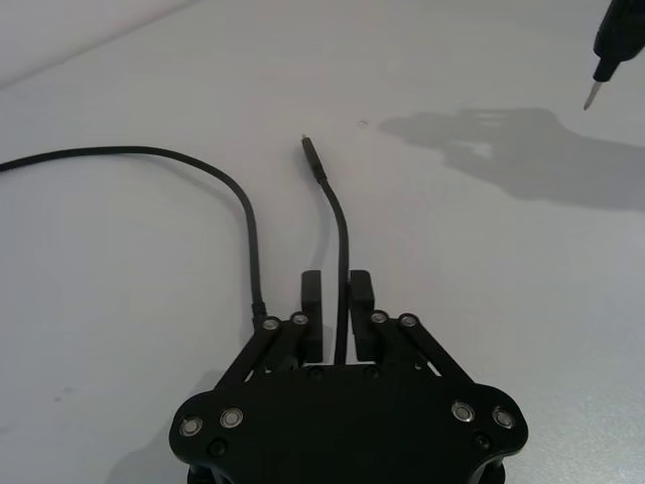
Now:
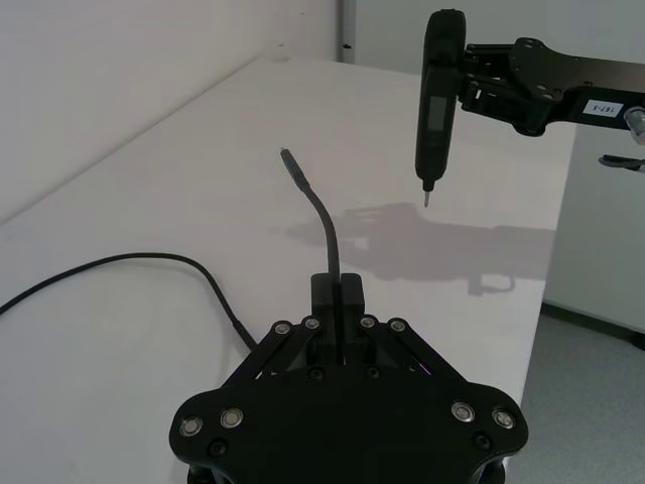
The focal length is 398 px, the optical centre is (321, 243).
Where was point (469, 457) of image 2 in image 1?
on the gripper
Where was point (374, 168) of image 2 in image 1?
[491, 69]
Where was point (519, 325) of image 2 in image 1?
out of view
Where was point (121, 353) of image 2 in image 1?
[154, 248]
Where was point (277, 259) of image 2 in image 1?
[368, 157]
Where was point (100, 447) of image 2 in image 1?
[117, 365]
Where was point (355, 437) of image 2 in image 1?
on the gripper
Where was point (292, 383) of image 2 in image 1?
on the gripper
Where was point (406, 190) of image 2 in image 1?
[538, 96]
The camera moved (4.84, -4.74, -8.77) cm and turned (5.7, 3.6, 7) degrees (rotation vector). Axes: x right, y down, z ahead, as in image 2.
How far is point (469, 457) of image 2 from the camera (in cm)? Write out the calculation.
Match in image 1: it moves with the camera, so can't triangulate
Depth by eye ≈ 8.8 cm
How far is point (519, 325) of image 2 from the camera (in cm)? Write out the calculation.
Match in image 1: out of view, so can't triangulate
Depth by eye ≈ 29.6 cm
